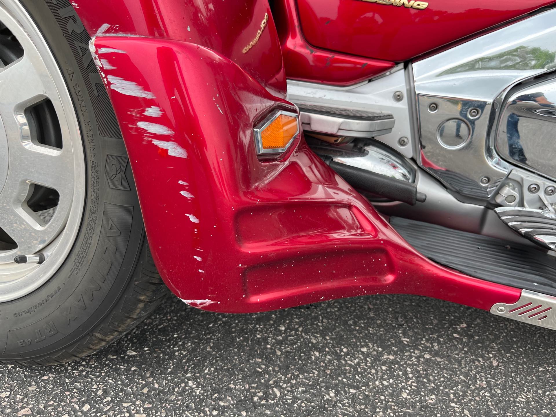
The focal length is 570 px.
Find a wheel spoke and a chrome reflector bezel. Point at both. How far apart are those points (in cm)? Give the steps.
Wheel spoke: at (42, 167), depth ≈ 82.8 cm
Chrome reflector bezel: at (265, 125), depth ≈ 75.5 cm
Difference across the image ≈ 33.0 cm
Depth difference = 82.8 − 75.5 = 7.3 cm
Distance = √(difference across the image² + depth difference²) = √(33.0² + 7.3²) = 33.8 cm
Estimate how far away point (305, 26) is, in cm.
91.1
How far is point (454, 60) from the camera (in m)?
0.881
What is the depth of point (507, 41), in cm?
86.3
